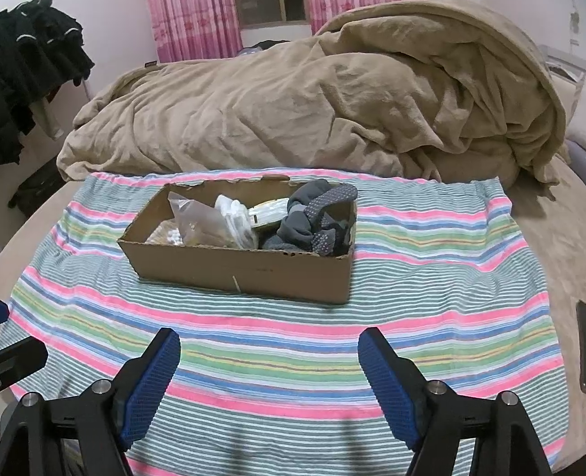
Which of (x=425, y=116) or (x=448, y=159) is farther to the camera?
(x=448, y=159)

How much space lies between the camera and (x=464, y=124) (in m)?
0.372

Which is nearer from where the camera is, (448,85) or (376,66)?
(448,85)

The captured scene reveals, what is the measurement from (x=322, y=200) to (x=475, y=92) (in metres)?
0.342

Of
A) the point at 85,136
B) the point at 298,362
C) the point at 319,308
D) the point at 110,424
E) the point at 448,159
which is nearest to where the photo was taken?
the point at 110,424

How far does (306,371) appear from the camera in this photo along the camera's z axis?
8.74 inches

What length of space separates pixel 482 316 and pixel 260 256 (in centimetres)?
25.1

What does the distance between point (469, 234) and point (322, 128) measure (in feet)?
0.897

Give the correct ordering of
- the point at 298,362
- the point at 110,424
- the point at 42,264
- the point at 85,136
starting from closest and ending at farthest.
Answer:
1. the point at 110,424
2. the point at 298,362
3. the point at 42,264
4. the point at 85,136

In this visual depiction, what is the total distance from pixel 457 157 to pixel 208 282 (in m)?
0.456

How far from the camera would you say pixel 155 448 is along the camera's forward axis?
169 mm

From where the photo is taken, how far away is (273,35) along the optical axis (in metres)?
2.180

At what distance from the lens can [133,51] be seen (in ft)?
6.251

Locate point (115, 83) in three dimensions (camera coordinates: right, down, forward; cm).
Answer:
(-51.6, -48.1, 61.3)

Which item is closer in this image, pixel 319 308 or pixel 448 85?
pixel 319 308

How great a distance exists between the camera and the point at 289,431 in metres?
0.184

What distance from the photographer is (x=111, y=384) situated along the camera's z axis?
0.063 meters

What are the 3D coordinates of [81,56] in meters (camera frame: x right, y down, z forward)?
(-1.259, -1.168, 1.054)

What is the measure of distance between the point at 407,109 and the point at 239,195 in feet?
0.964

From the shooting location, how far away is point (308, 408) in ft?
0.647

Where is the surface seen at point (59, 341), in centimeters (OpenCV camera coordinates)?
(-28.1, 12.2, 22.9)

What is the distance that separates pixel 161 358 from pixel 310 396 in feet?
0.531

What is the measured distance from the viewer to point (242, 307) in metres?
0.269
